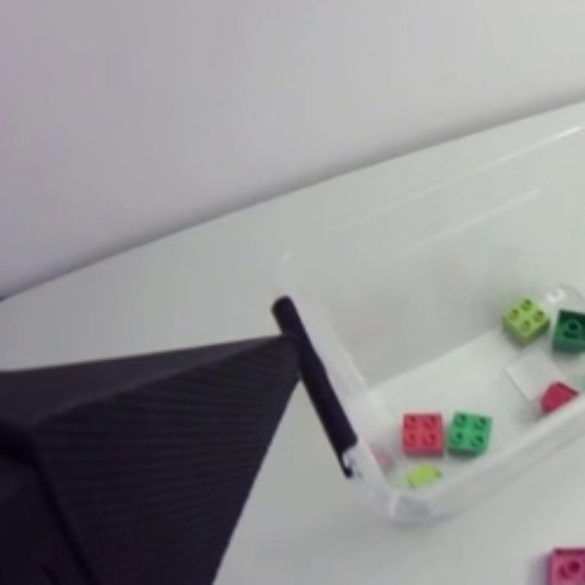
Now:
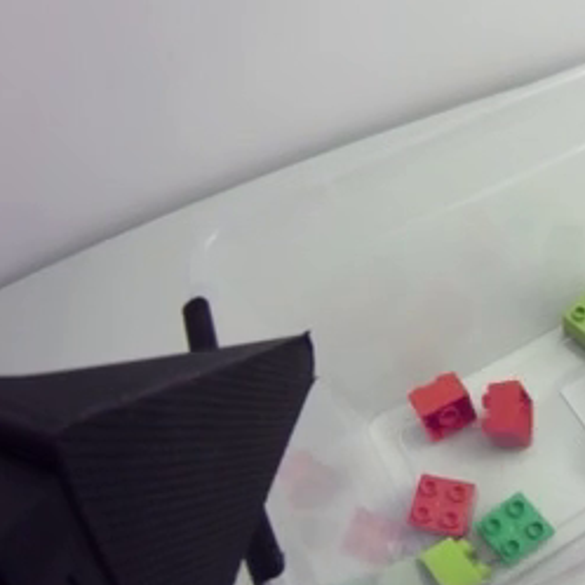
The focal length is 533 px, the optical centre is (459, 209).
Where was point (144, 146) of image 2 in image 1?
[171, 173]
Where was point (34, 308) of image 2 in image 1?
[66, 307]
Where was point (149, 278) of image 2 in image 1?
[175, 282]
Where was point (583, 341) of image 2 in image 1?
[516, 335]
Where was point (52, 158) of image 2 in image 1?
[91, 180]
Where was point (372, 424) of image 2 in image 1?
[370, 393]
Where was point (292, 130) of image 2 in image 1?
[293, 163]
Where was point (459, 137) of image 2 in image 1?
[438, 195]
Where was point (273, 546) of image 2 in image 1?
[346, 431]
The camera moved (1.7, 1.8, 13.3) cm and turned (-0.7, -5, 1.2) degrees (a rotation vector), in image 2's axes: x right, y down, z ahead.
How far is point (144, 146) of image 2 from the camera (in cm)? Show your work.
Match in image 1: (171, 173)
Lens distortion: too large to triangulate
Depth by eye ≈ 44.3 cm
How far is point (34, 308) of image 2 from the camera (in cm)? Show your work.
Match in image 1: (66, 307)
Lens distortion: too large to triangulate
Depth by eye ≈ 42.0 cm
